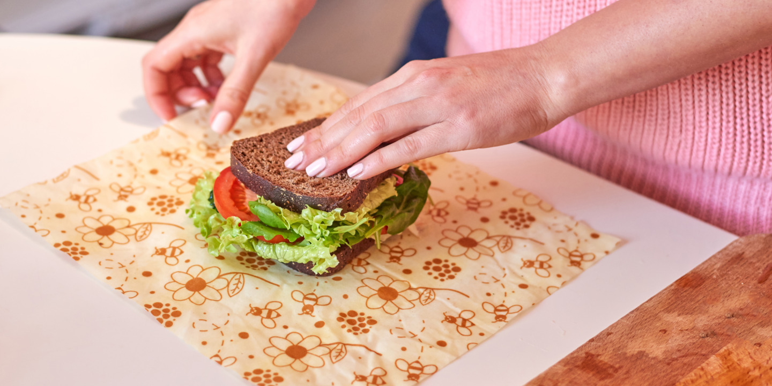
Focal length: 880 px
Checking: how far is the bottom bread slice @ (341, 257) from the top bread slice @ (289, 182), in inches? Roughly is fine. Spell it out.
Two inches
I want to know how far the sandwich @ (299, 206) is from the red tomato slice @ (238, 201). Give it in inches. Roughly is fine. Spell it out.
Two inches
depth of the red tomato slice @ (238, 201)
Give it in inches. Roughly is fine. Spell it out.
Twenty-one inches
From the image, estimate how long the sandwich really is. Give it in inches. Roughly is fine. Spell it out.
Five inches
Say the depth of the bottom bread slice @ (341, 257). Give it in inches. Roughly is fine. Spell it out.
Twenty inches
